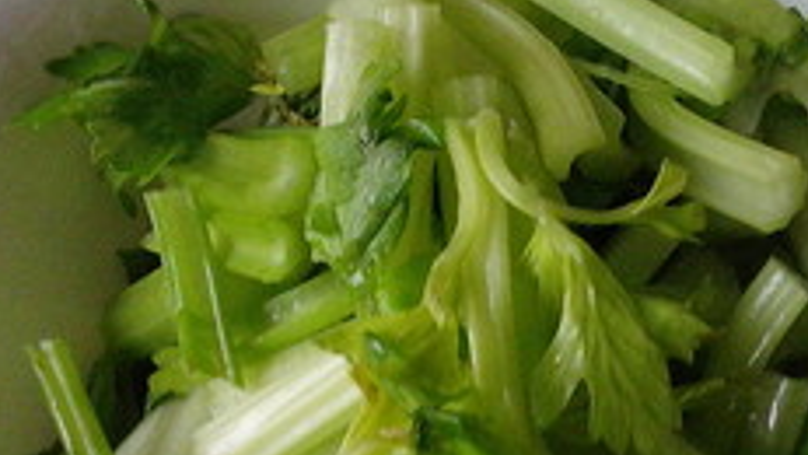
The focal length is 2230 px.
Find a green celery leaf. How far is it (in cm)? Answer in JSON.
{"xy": [152, 92], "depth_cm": 28.1}
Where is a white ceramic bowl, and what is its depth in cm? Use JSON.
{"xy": [40, 232], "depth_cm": 29.1}
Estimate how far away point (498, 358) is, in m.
0.257
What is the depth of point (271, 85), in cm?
29.3
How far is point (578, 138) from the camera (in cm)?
27.6
